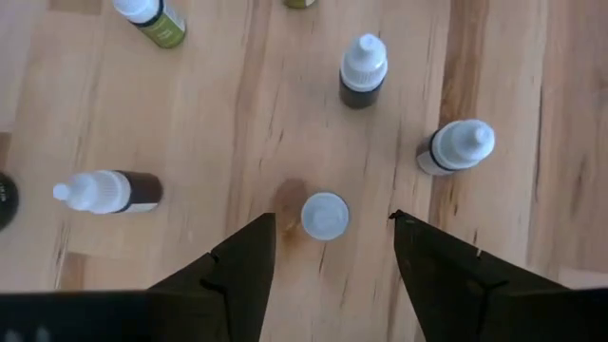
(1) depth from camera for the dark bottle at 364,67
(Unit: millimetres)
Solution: About 109 mm from the camera.
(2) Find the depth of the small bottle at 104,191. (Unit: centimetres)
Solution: 12 cm.
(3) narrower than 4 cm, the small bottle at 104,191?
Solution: yes
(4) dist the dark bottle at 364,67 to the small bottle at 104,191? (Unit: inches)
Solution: I'd say 4 in.
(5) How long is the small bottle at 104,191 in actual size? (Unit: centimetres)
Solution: I make the small bottle at 104,191 about 5 cm.
